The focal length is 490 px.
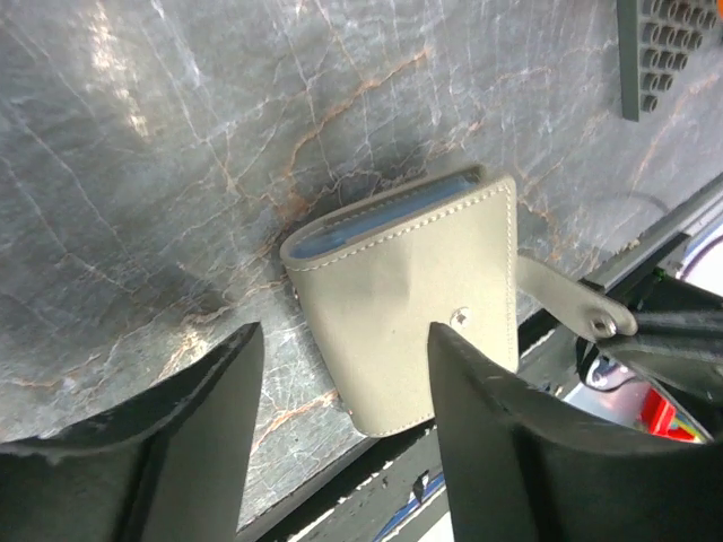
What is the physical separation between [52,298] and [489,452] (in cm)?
10.2

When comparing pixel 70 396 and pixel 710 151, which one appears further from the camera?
pixel 710 151

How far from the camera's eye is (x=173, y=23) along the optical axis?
106 mm

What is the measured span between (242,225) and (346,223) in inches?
1.29

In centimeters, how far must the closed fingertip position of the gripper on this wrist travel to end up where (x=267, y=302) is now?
2.9

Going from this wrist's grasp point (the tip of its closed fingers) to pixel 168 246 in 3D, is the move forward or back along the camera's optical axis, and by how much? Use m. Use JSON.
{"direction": "back", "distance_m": 0.022}

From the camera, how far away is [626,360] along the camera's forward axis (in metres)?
0.178

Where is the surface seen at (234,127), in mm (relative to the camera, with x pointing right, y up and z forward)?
(-33, 37, 126)

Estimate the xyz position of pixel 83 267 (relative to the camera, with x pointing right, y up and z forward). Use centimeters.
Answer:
(-6.6, 0.1, 11.4)

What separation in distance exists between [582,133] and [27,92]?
25.0 cm

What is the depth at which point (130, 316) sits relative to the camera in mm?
128

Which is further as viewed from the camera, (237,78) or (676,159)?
(676,159)

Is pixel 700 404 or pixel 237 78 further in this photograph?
pixel 700 404

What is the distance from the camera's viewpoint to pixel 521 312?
1.012ft

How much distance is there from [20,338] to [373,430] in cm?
12.9

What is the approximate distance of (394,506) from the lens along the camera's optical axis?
0.297 metres

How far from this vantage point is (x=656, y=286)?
0.441 metres

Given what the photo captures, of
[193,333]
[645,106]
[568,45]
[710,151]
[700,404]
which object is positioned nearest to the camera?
[193,333]

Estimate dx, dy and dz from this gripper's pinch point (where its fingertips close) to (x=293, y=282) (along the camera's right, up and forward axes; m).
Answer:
(-0.016, 0.015, 0.003)

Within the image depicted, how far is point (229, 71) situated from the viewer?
0.119 m

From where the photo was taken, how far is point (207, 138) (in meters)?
0.122

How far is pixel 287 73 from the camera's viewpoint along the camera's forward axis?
0.130 m

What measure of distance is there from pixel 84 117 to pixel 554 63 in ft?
0.625

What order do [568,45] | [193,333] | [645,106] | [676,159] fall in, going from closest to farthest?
[193,333] < [568,45] < [645,106] < [676,159]

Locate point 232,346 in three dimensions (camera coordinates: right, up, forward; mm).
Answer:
(-32, -19, 121)

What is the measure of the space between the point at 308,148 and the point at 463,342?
71 mm

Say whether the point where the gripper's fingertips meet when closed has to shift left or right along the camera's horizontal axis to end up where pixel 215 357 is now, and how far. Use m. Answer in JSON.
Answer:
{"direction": "left", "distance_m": 0.028}
